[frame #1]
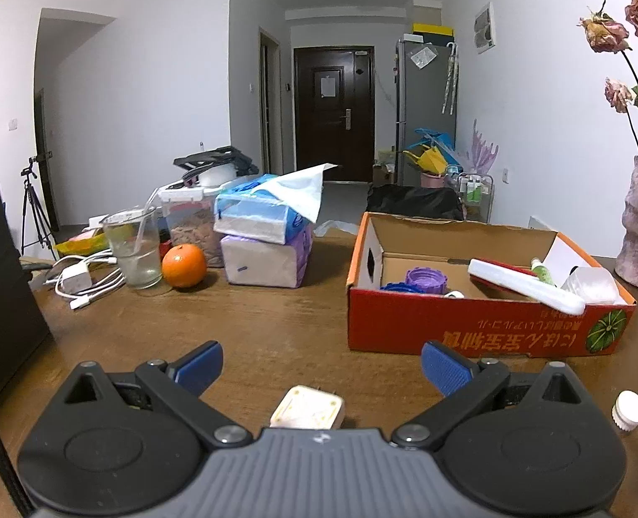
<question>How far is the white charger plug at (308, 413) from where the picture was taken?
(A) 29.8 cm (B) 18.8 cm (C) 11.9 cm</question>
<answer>B</answer>
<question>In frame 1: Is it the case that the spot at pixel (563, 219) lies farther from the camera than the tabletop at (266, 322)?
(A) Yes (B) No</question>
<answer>A</answer>
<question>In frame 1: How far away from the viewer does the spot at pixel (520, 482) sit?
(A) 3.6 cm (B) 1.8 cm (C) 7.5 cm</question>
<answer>A</answer>
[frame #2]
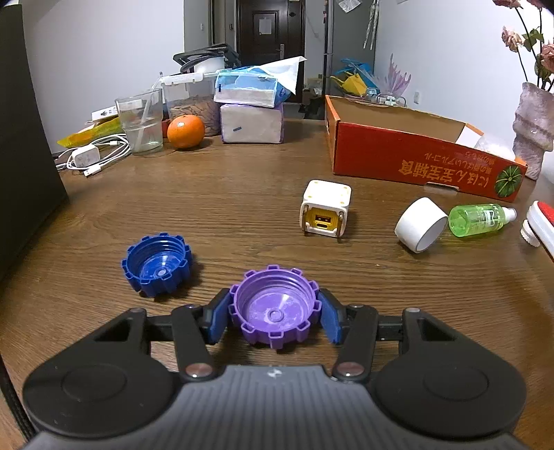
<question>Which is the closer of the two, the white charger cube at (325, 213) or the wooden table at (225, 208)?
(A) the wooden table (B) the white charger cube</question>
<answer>B</answer>
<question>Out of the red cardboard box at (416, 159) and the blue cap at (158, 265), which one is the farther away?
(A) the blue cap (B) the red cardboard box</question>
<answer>B</answer>
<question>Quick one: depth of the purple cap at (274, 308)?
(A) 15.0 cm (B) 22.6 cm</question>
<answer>A</answer>
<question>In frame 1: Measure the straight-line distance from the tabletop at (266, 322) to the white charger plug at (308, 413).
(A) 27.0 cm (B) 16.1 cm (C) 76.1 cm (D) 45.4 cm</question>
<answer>B</answer>
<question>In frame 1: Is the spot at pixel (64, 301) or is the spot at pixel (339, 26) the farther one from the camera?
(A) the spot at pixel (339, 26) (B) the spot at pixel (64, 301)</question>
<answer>A</answer>
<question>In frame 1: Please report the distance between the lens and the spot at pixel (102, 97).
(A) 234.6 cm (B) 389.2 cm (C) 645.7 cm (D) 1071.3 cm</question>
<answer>A</answer>
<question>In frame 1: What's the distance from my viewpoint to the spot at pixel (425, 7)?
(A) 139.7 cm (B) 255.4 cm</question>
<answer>B</answer>
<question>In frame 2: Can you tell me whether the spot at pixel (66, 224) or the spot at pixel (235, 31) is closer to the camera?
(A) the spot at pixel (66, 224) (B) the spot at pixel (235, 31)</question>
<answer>A</answer>
